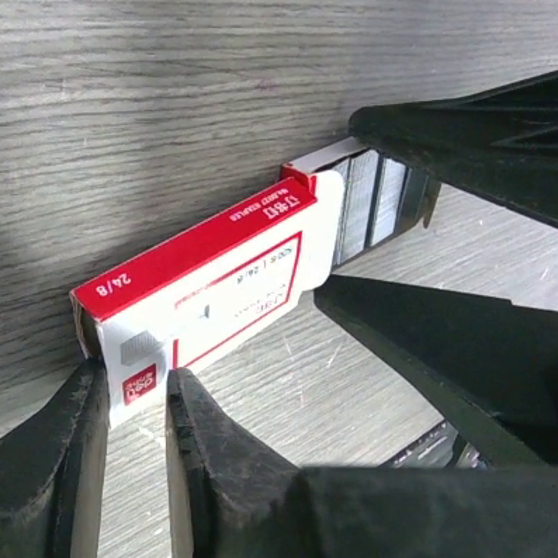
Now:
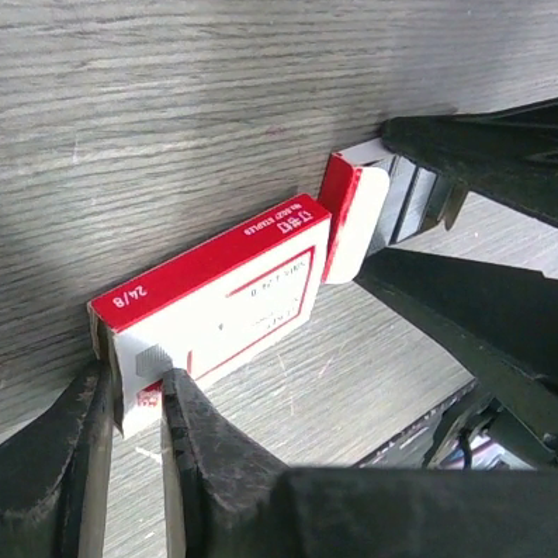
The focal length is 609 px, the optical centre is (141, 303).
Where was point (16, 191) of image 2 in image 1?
[4, 125]
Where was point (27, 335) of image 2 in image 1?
[21, 286]
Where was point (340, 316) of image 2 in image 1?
hidden
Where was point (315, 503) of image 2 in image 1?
on the gripper
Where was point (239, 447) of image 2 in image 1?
on the gripper
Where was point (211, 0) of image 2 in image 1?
out of view
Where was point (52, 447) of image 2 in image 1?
on the gripper
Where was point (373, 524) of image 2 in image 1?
on the gripper
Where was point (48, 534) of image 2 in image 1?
on the gripper
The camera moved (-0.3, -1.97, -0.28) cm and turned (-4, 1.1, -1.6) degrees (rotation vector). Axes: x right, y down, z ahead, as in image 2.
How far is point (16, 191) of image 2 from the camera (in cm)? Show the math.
In image 1: (4, 125)
Lens distortion: small
With the camera's turn undone = (4, 125) rotated by (4, -1.1, 1.6) degrees = (-6, 73)
Disparity in y = 73 - 191 = -118 px
Pixels from centre = 73 - 303 = -230 px
Depth = (focal length * move down - pixels from centre * move ahead) / disparity = (609 * (-1.97) - (-230) * (-0.28)) / (-118) = (-1199.73 - 64.4) / (-118) = -1264.13 / (-118) = 10.7 cm
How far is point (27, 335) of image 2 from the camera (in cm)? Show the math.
In image 1: (21, 286)
Lens distortion: small
With the camera's turn undone = (21, 286) rotated by (4, -1.1, 1.6) degrees = (9, 240)
Disparity in y = 240 - 335 = -95 px
Pixels from centre = 240 - 303 = -63 px
Depth = (focal length * move down - pixels from centre * move ahead) / disparity = (609 * (-1.97) - (-63) * (-0.28)) / (-95) = (-1199.73 - 17.64) / (-95) = -1217.37 / (-95) = 12.8 cm
